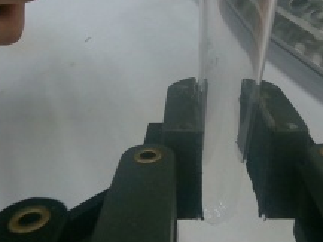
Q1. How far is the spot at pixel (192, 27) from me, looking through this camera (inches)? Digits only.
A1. 13.0

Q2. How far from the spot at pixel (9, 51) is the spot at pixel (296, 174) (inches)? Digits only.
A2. 13.6

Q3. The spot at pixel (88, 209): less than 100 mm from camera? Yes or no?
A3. yes

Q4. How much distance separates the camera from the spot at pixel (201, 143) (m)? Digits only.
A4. 0.078

